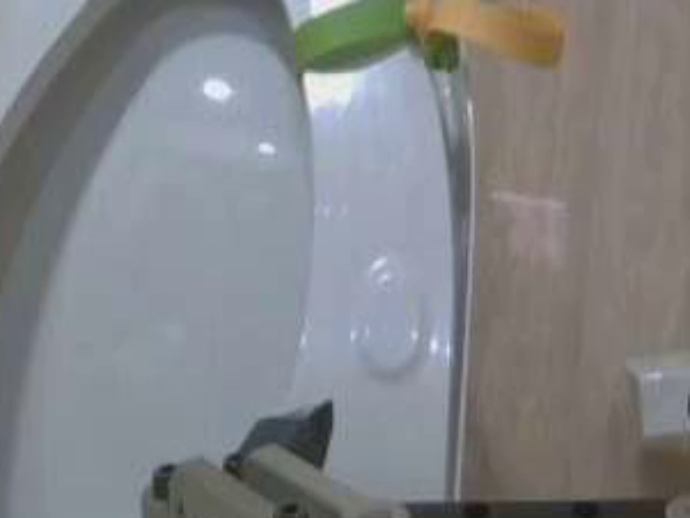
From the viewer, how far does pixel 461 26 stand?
41.1 cm

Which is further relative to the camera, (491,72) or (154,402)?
(491,72)

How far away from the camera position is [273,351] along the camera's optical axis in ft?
1.546

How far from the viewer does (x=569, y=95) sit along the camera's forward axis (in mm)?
741

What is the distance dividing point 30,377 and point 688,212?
1.915ft

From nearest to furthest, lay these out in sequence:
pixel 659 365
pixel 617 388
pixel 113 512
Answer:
pixel 113 512, pixel 659 365, pixel 617 388

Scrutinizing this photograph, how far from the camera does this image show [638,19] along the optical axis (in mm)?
728

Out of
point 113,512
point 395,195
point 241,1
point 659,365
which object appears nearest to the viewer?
point 395,195

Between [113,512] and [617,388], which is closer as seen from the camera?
[113,512]

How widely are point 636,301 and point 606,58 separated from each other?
0.194 meters

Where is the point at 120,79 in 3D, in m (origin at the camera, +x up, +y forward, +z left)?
(0.092, 0.526, 0.148)

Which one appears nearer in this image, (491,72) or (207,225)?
(207,225)

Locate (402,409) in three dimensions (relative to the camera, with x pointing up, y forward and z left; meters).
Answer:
(-0.056, 0.375, -0.030)

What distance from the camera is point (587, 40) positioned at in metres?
0.739

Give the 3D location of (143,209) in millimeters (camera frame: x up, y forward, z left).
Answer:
(25, 512, 128)

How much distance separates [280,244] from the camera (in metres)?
0.486

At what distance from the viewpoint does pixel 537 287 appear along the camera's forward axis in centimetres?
74.2

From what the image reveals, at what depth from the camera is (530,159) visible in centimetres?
74.8

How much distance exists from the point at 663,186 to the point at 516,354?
199mm

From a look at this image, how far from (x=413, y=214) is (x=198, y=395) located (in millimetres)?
164

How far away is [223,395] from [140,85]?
0.173 metres

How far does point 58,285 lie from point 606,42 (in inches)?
21.13

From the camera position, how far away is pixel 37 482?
1.558 ft
